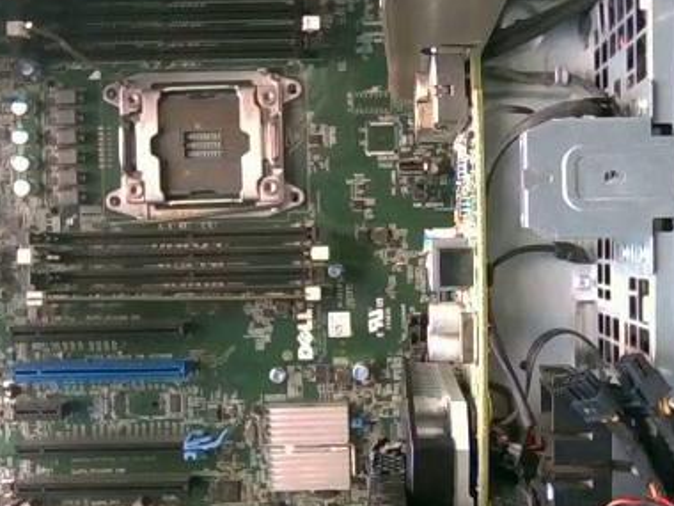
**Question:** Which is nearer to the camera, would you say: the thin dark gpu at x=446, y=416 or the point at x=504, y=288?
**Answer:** thin dark gpu at x=446, y=416

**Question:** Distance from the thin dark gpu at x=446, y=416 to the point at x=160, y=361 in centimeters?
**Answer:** 27.2

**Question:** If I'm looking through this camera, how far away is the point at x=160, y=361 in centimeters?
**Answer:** 37.5

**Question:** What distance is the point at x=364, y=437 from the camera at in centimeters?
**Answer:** 36.6

